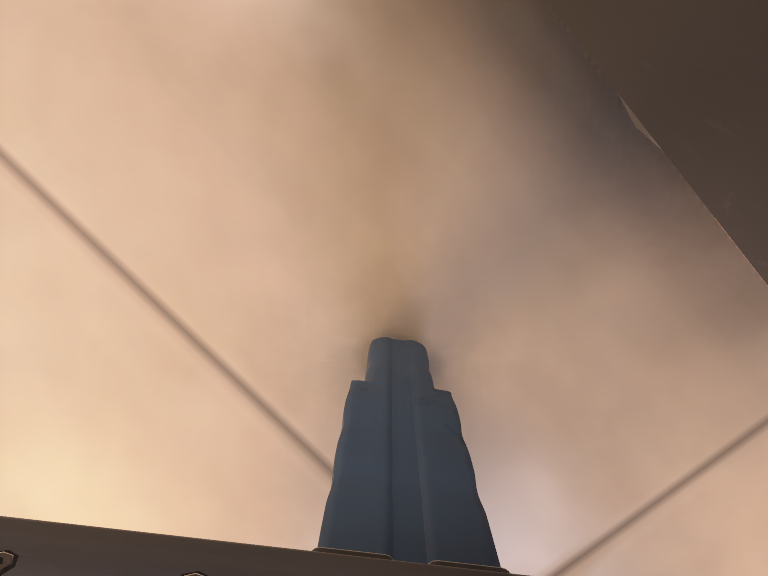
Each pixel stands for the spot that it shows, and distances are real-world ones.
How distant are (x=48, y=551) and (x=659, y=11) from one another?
0.386 ft

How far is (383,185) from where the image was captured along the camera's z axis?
0.636 feet

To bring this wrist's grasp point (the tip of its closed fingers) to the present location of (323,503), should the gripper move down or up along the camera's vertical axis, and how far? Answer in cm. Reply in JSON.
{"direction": "down", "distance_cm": 6.1}

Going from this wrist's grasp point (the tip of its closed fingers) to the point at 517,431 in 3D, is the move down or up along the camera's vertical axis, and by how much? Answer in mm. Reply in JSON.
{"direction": "down", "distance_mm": 28}

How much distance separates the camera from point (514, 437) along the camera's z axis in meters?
0.216

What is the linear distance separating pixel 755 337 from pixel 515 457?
10.5cm

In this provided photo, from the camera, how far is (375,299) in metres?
0.204

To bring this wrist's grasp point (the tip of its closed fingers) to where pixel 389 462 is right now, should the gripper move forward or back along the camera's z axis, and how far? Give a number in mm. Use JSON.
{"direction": "back", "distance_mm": 90}

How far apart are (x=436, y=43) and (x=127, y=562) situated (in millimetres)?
174

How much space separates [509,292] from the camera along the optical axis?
20.2 cm

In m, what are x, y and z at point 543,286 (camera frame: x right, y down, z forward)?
(0.061, -0.001, 0.202)

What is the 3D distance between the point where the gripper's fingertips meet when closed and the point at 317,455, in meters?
0.052

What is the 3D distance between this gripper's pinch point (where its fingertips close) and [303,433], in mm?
48

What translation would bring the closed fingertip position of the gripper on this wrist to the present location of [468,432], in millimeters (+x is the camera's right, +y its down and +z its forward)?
(30, 28, 10)

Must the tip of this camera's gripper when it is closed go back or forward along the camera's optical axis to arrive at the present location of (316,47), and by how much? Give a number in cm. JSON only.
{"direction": "back", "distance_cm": 2.3}

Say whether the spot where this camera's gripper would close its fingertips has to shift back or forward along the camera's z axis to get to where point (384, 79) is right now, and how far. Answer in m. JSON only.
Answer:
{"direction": "back", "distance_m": 0.020}

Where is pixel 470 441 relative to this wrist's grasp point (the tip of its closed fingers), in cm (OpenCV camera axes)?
(3.1, 3.2, 1.1)

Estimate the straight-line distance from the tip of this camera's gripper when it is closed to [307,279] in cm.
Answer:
4.8

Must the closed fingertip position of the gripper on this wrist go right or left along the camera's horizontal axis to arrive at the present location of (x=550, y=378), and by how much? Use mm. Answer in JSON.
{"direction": "right", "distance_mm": 62}

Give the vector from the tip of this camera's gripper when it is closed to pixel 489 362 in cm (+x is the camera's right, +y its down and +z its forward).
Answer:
(3.8, -0.2, 0.3)
